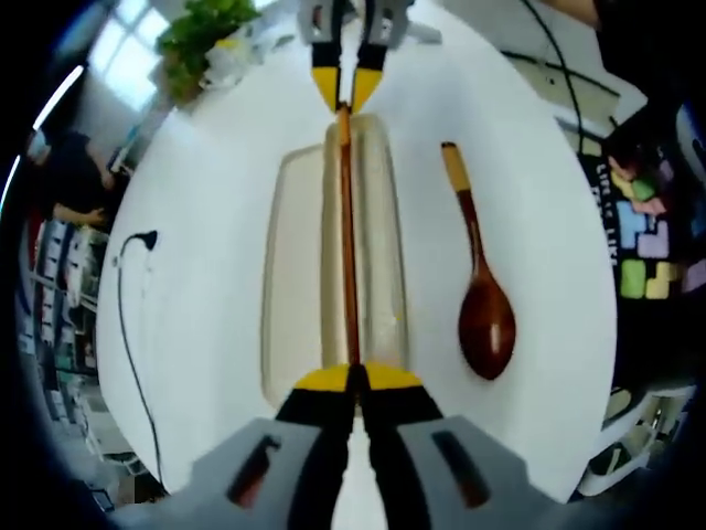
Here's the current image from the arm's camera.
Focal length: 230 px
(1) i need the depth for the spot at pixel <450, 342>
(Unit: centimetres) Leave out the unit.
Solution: 13.9
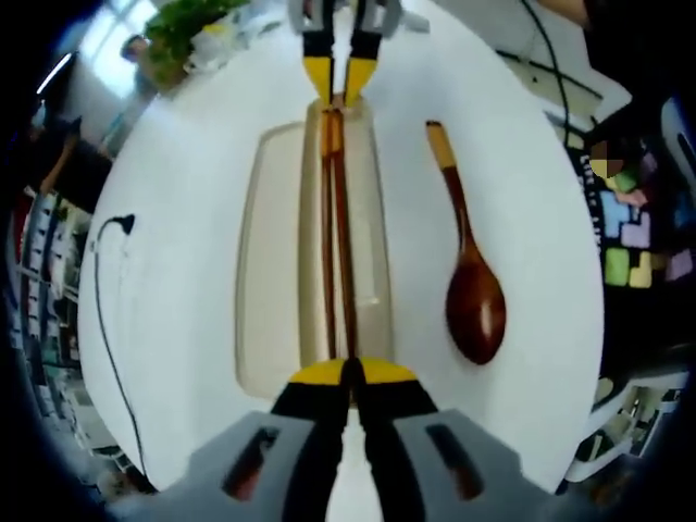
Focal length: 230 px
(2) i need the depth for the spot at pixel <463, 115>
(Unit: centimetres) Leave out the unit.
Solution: 16.8
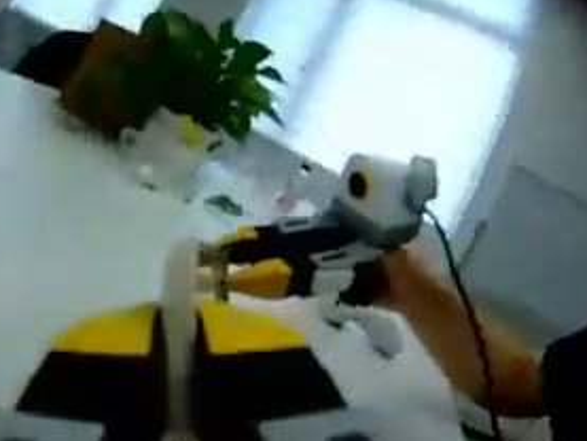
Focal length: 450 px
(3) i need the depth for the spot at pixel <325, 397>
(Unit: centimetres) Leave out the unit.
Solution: 7.4
